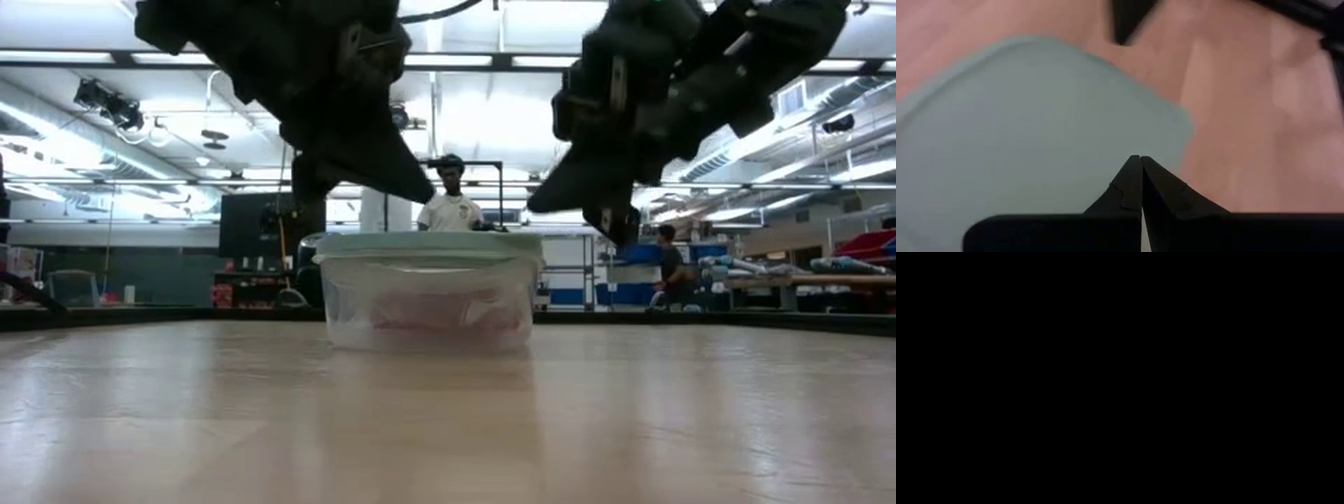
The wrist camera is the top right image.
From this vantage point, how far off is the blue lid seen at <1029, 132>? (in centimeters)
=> I'd estimate 21.2 cm.
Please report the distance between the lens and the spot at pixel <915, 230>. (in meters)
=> I'd say 0.159 m.
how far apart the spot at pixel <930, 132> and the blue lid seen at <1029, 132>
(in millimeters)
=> Looks like 80 mm.
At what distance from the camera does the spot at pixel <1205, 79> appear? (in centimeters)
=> Maybe 30.8 cm.
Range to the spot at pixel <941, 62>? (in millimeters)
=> Looks like 225 mm.
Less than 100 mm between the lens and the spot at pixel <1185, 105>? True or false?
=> false
